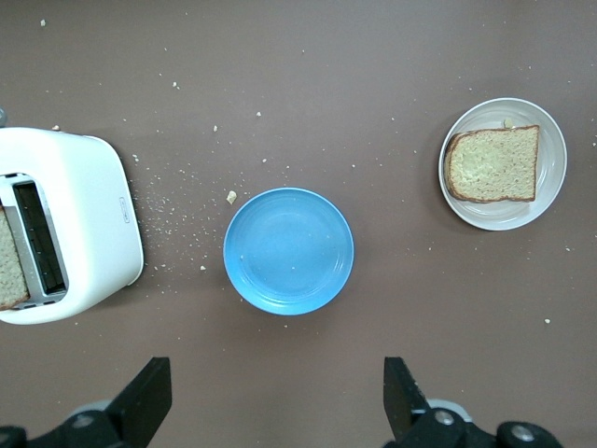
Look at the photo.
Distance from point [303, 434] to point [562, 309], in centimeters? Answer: approx. 48.5 centimetres
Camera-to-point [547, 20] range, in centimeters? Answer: approx. 53.7 centimetres
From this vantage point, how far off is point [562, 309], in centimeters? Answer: approx. 60.0 centimetres
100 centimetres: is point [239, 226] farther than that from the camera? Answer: no
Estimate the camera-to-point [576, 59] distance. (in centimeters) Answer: approx. 54.5 centimetres
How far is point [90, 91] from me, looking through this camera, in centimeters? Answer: approx. 53.1 centimetres
